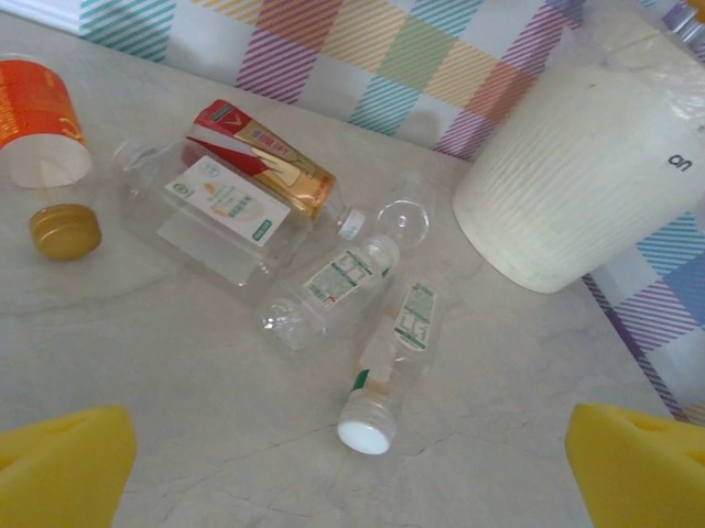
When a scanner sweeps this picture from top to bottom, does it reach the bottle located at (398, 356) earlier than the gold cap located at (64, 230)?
no
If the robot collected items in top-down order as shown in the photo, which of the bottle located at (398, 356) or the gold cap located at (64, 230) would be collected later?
the bottle
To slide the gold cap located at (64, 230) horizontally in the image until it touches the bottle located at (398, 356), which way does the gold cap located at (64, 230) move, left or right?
right
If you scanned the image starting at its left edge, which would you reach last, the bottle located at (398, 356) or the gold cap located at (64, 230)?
the bottle
